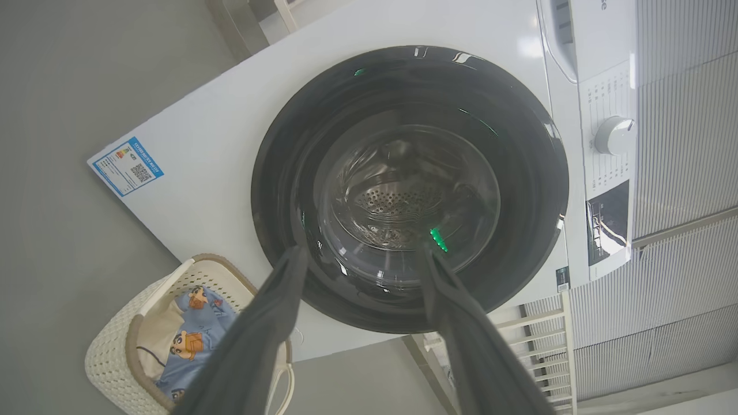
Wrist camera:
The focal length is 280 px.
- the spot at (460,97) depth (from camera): 14 inches
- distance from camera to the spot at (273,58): 14 inches
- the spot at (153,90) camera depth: 25 inches
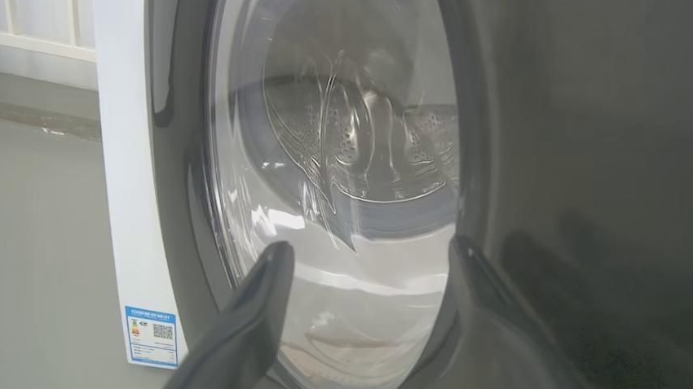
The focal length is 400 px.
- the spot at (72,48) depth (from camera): 52 inches
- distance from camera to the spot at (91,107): 54 inches
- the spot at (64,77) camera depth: 57 inches
